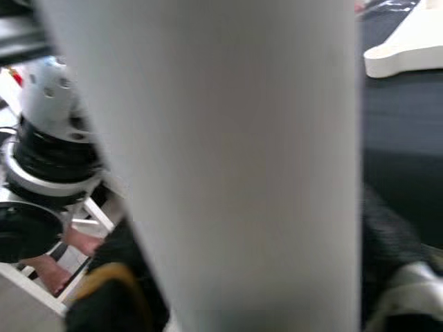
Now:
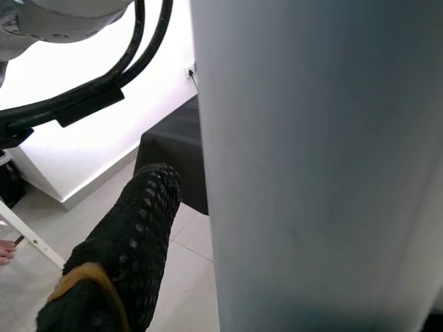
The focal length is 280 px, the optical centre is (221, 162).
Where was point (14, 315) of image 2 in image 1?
hidden
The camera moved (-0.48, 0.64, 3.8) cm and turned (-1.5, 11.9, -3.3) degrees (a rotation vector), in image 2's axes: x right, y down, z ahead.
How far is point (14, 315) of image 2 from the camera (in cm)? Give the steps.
Same point in image 1: hidden, so can't triangulate
Depth by eye ≈ 86.2 cm
